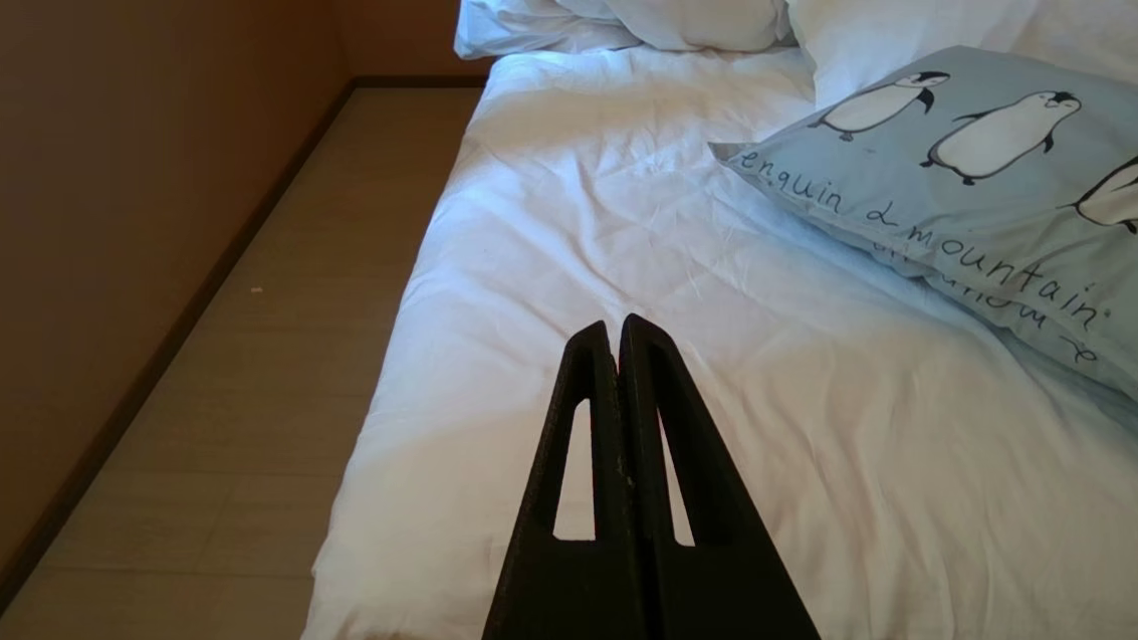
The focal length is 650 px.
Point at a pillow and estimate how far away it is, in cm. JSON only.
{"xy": [997, 190], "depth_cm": 51.6}
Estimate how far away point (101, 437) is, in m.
1.231
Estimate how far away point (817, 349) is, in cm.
55.4
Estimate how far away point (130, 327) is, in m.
1.312
